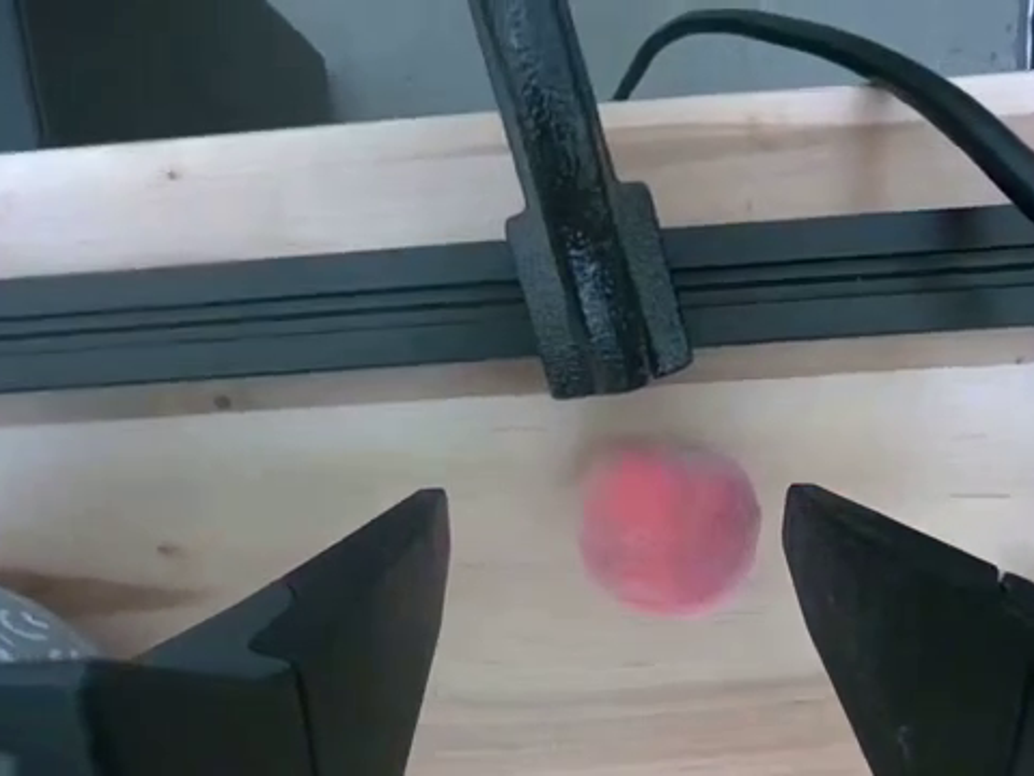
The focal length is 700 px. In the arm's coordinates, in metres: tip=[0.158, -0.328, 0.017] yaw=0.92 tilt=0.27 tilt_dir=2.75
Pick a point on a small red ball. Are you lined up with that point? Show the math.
Small red ball: pixel (671, 505)
Going straight down, the gripper lands at: (616, 474)
Gap right in the picture ≈ 0.010 m
Gap up in the picture ≈ -0.005 m
Picture right, in the arm's axes = (cos(yaw), sin(yaw)) = (cos(0.92), sin(0.92)) = (0.606, 0.796)
Picture up, in the arm's axes = (-sin(yaw), cos(yaw)) = (-0.796, 0.606)
Move = gap right × picture right + gap up × picture up = 0.010 × (0.606, 0.796) + (-0.005) × (-0.796, 0.606) = (0.010, 0.005) m
Target = tip + move = (0.158, -0.328) + (0.010, 0.005) = (0.168, -0.323) m
Distance to move = √(0.010² + 0.005²) = 0.011 m
Lined up (within 0.02 m)? 0.011 < 0.02, so yes
